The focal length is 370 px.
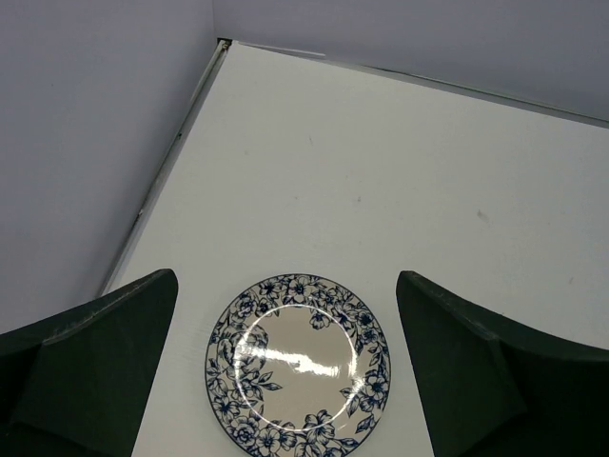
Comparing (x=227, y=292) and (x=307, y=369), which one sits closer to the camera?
(x=307, y=369)

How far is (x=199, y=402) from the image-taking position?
16.70 inches

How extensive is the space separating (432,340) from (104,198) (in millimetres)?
472

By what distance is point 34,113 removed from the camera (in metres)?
0.334

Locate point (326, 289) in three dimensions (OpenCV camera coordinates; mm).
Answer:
(34, 72, 482)

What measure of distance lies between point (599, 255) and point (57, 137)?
2.363 feet

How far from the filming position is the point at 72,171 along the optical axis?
0.403 meters

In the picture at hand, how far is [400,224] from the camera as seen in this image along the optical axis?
21.44 inches

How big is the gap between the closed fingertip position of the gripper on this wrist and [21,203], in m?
0.322

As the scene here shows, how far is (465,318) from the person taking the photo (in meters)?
0.092

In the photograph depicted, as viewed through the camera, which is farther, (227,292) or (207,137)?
(207,137)

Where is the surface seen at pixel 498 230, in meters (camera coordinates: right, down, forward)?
(0.294, -0.005, 0.551)

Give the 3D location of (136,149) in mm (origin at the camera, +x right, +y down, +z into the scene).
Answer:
(-233, -121, 524)

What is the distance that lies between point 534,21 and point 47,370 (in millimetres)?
752

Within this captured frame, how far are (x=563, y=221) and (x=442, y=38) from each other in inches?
14.35

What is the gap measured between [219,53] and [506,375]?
0.752 m

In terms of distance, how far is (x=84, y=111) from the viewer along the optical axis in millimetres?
398

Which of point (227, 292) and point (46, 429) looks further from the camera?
point (227, 292)

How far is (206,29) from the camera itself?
66.6cm

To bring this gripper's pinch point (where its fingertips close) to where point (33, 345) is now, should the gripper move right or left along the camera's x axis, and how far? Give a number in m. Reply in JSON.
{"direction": "left", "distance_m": 0.048}

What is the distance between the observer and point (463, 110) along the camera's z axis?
657mm

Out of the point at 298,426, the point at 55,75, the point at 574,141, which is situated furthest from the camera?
the point at 574,141

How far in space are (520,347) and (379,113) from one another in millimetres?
620

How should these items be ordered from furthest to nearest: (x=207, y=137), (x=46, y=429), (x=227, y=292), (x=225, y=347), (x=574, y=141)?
(x=574, y=141) > (x=207, y=137) > (x=227, y=292) > (x=225, y=347) > (x=46, y=429)

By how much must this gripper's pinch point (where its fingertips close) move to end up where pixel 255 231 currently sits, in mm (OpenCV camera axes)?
(-58, -20, 374)

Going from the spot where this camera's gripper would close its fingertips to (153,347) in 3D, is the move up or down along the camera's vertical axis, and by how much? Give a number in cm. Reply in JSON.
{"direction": "down", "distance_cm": 2.2}

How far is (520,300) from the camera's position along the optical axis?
1.656ft
